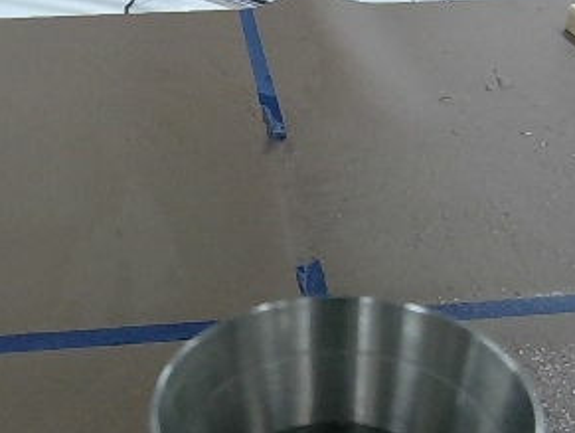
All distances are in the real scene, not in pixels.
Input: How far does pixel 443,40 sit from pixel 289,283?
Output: 12.2 inches.
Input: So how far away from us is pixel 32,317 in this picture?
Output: 13.3 inches.
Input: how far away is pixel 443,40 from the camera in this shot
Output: 24.0 inches.
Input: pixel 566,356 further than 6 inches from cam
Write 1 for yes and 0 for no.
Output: 1
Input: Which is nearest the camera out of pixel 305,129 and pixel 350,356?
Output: Pixel 350,356.
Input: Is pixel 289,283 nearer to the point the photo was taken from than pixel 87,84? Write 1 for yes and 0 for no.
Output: 1
